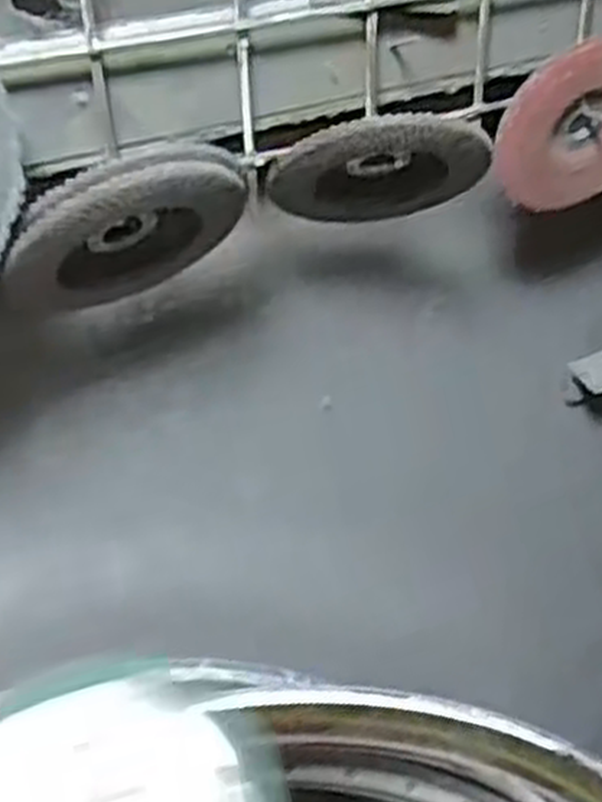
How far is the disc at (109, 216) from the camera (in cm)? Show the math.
Opposite edges: (0, 278), (245, 177)
Actual size ≈ 9.8 cm
Size in the image = √((245 - 0)² + (278 - 177)²) = 265 px
Focal length ≈ 1070 px
Distance from the camera = focal length × actual size / size in the image = 1070 × 9.8 / 265 = 39.6 cm
